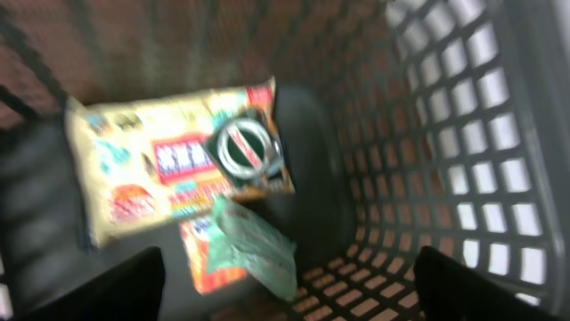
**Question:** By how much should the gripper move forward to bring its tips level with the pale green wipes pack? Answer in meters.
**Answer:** approximately 0.156 metres

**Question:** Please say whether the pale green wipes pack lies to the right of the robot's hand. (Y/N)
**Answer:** N

